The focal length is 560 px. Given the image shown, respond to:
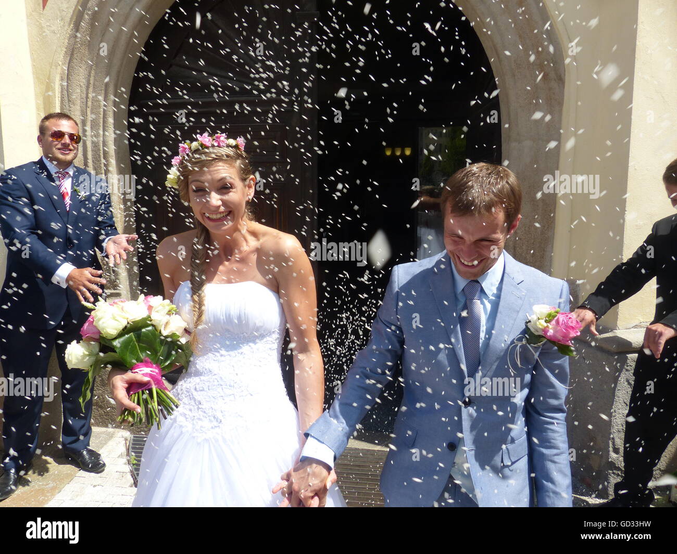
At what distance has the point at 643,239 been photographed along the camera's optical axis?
3.53 meters

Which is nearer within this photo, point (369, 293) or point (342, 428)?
point (342, 428)

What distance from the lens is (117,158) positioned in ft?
14.1

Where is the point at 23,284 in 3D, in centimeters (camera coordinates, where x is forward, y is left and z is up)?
(366, 204, -5)

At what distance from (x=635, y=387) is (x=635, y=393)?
0.03 meters

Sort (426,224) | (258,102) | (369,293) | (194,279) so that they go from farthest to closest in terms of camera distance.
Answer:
(369,293) > (426,224) > (258,102) > (194,279)

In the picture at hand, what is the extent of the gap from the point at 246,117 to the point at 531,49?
7.07ft

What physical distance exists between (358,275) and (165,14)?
5.88 m

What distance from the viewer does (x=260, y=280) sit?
2.37 meters

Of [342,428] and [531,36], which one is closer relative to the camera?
[342,428]

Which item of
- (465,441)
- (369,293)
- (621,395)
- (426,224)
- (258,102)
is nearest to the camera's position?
(465,441)

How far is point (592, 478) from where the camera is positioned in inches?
143

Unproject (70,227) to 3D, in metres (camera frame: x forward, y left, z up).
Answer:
(3.69, 1.75, 0.32)

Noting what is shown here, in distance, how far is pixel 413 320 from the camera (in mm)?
1853

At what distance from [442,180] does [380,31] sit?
6.44 feet

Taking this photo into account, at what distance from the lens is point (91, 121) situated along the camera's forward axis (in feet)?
13.8

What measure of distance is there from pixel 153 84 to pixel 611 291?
3.64 meters

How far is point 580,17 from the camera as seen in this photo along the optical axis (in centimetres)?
371

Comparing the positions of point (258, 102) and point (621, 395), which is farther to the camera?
point (258, 102)

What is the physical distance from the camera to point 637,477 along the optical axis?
3201 mm

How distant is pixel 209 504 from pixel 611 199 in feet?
9.88

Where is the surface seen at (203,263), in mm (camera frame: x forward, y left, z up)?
(2428, 579, 58)

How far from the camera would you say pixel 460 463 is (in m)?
1.81
